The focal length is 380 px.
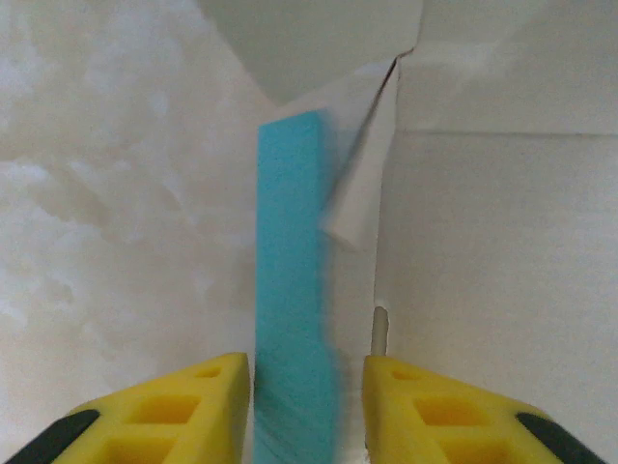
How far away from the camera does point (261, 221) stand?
9.3 cm

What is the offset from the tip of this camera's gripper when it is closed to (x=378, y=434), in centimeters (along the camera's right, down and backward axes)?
(1.5, 0.7, 1.6)

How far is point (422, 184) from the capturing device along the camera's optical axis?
0.093 metres

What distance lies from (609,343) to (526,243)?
0.098ft

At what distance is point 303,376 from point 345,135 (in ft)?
0.192

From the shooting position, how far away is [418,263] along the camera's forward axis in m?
0.095

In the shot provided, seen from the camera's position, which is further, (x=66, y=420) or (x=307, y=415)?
(x=307, y=415)

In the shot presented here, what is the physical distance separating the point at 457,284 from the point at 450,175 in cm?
2.7

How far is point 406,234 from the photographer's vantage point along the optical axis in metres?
0.095

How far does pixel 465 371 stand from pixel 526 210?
0.042 m

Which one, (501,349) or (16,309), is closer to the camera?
(501,349)

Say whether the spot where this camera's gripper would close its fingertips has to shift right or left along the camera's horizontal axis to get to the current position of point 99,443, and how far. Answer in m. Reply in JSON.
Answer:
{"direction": "left", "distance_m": 0.031}

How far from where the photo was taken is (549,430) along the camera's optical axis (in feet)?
0.194

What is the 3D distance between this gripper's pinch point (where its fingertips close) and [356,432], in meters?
0.026

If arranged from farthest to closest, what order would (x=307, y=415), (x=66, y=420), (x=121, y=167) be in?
(x=121, y=167) → (x=307, y=415) → (x=66, y=420)

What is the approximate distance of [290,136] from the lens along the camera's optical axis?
8.9 cm

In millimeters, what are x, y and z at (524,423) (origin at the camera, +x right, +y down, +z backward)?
(36, 30, -61)

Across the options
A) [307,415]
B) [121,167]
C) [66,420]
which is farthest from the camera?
[121,167]

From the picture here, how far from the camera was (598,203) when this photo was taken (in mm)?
85

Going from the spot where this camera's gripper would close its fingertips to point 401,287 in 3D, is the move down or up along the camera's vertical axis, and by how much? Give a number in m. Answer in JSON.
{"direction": "up", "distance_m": 0.021}

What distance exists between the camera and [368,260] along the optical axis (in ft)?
0.320

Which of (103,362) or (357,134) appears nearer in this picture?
(357,134)

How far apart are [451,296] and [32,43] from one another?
0.140 metres

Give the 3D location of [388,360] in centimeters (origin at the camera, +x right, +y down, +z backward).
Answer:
(2.0, 2.8, -8.6)

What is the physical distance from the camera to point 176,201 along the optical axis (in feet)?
0.353

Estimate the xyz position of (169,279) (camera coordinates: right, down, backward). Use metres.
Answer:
(-0.039, 0.013, -0.110)

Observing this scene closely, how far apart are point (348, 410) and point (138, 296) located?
6.9 cm
